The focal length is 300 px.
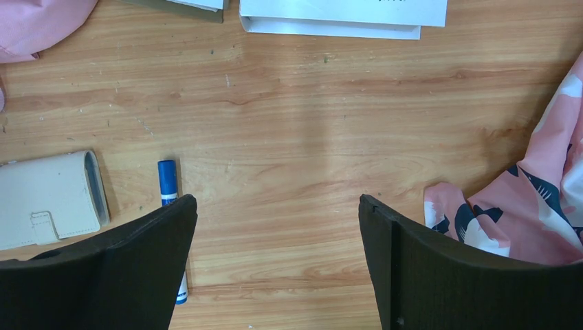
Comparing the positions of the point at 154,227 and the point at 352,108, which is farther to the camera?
the point at 352,108

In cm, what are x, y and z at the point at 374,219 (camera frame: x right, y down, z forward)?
(3.5, 2.3, 12.2)

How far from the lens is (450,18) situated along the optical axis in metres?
0.261

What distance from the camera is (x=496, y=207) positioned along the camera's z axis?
24.6cm

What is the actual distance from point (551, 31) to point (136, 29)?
373 mm

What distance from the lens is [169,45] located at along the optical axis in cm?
26.8

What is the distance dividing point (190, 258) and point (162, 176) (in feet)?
0.296

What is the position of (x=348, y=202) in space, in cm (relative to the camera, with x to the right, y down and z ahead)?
(5.8, 3.8, 28.7)

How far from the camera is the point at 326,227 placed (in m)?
0.291

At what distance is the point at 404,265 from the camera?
9.1cm

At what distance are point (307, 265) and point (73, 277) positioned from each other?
0.255 metres

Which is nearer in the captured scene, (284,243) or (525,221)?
(525,221)

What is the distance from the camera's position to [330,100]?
0.273m

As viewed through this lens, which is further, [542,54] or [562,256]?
[542,54]

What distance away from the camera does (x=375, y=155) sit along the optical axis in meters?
0.280

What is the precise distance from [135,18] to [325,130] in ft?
0.657

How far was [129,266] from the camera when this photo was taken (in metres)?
0.086
